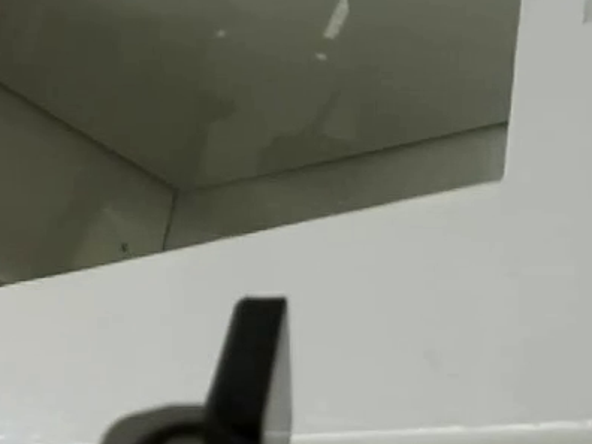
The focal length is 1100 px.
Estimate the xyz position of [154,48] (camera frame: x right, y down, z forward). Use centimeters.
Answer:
(-8.2, -10.2, 64.7)

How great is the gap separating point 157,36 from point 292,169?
15.3 centimetres

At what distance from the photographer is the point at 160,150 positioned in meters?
0.76

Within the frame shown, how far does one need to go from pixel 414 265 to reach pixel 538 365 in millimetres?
44

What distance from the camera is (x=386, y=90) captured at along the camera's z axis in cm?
63.8

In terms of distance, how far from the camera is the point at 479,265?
9.31 inches

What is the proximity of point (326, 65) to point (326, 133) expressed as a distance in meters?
0.08

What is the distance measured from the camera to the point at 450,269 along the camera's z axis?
242 mm

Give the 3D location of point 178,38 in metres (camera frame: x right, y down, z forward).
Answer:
(-0.066, -0.106, 0.632)

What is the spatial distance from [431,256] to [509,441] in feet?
0.16

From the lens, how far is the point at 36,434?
32.3 centimetres

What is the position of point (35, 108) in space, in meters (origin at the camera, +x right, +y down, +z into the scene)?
(-0.170, -0.075, 0.733)

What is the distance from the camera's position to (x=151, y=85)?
687mm

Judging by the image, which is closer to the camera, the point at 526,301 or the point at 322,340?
the point at 526,301

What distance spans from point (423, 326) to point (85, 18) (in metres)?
0.45

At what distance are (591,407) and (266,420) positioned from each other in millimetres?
94

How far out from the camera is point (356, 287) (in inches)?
10.18

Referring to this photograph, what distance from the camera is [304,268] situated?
0.897 feet

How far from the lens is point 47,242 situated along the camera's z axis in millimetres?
722
